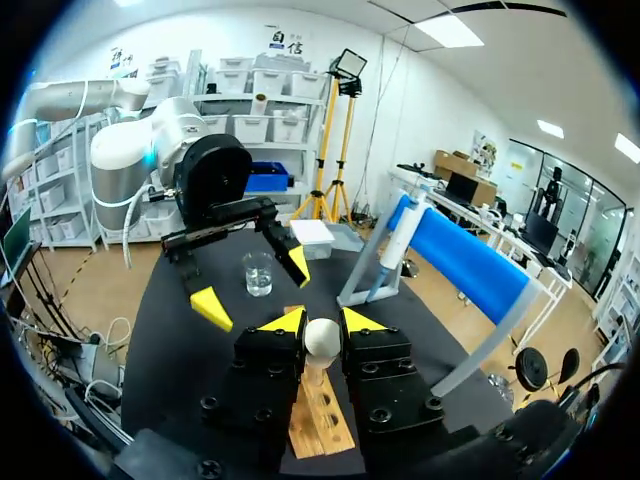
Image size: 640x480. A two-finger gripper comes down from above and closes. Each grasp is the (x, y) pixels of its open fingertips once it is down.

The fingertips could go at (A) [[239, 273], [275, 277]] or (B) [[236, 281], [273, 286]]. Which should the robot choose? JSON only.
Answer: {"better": "A", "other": "slips"}

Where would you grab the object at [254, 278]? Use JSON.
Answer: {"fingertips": [[239, 271], [277, 269]]}

